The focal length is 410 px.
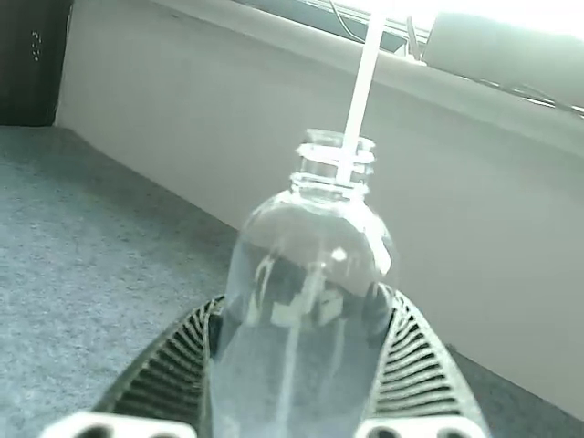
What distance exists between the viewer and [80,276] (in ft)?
1.196

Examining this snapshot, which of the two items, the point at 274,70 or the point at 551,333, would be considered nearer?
the point at 551,333

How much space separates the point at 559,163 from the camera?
0.388m

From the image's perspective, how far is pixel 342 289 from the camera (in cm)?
12.0

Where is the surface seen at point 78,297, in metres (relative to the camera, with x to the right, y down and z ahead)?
(-0.184, 0.064, 0.340)

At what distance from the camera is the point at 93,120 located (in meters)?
0.671

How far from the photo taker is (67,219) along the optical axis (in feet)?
1.470

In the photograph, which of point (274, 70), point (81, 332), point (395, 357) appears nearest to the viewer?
point (395, 357)

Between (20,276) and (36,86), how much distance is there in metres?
0.467

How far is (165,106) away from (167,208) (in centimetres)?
15.6

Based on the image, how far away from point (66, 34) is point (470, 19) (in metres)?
0.626

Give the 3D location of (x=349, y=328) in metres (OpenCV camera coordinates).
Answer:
(0.014, 0.033, 0.123)

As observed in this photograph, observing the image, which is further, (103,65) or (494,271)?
(103,65)

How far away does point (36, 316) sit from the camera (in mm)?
305

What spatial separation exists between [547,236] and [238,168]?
1.218 feet

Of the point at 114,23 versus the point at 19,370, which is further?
the point at 114,23

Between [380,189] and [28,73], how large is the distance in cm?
58.8

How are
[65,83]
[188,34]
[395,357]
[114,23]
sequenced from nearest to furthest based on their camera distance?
[395,357] → [188,34] → [114,23] → [65,83]

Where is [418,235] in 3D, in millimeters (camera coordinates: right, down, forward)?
(131, 18, 463)

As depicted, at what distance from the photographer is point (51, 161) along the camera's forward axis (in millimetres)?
575

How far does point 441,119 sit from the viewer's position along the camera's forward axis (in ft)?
1.414

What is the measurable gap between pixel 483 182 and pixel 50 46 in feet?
2.237

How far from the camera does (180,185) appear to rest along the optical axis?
23.98 inches
